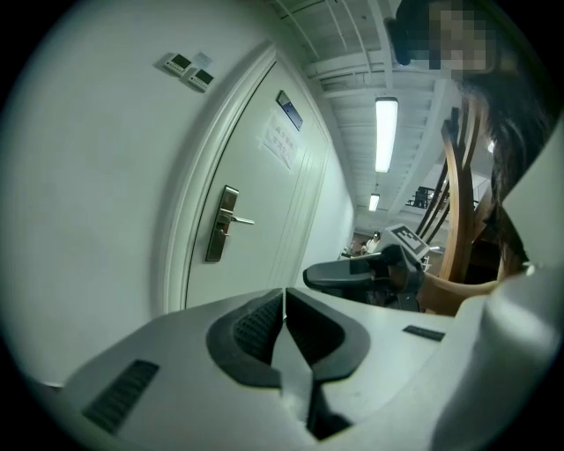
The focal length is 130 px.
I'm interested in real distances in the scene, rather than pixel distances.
straight-line distance point (211,298) to point (282,130)	102.0 cm.
depth of point (247,202)	64.3 cm.
depth reading for point (396,176)	205.1 cm.
measured depth of point (211,298)	56.6 cm.
less depth (point (315,212) vs point (282,130))	Point (282,130).
point (172,310) camera distance	39.4 cm.
point (289,284) depth value	121.5 cm.
